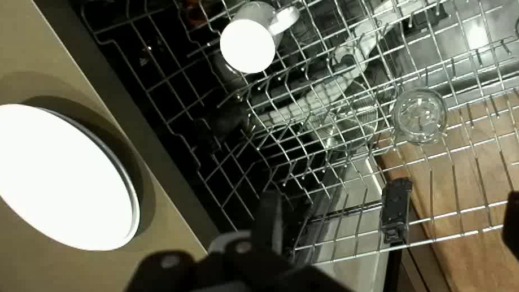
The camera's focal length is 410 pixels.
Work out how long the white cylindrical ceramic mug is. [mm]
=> 115 millimeters
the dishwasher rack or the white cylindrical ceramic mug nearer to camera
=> the white cylindrical ceramic mug
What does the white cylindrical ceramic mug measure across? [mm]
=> 72 millimeters
